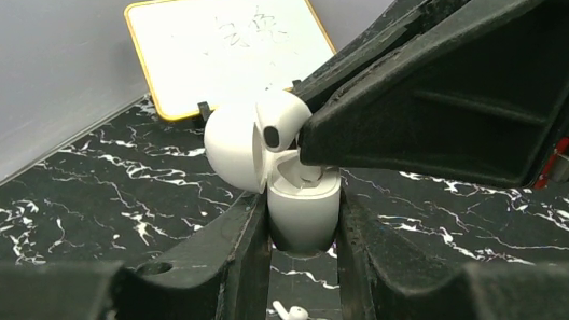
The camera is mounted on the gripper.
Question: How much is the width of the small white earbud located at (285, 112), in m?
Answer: 0.012

